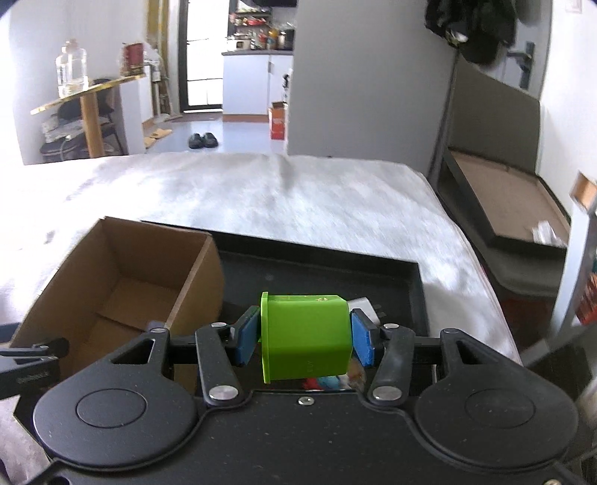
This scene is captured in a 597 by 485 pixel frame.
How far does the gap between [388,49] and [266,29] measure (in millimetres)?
1583

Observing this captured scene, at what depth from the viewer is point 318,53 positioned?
1.112 metres

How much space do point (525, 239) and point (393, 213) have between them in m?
0.304

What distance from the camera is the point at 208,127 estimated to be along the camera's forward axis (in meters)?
2.151

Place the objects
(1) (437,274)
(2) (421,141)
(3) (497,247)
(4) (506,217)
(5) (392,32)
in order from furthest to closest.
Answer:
1. (2) (421,141)
2. (5) (392,32)
3. (4) (506,217)
4. (3) (497,247)
5. (1) (437,274)

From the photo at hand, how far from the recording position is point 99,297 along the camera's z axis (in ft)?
0.785

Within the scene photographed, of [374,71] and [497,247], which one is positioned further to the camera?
[374,71]

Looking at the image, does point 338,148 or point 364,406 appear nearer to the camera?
point 364,406

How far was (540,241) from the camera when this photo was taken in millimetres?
421

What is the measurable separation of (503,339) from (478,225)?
0.890 ft

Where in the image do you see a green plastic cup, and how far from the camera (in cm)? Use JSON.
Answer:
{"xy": [304, 335], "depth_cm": 11.4}

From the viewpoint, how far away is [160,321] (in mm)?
245

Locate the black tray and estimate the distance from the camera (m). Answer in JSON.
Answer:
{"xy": [416, 298], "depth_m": 0.288}

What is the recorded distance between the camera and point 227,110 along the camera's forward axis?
88.10 inches

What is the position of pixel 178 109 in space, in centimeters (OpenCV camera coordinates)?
(-136.5, -145.6, 247.0)

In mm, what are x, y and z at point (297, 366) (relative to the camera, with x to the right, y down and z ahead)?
(-4, 54, 114)

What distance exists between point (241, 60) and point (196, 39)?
765 mm

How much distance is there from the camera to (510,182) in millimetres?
570

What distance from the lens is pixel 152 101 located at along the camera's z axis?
2.166 meters
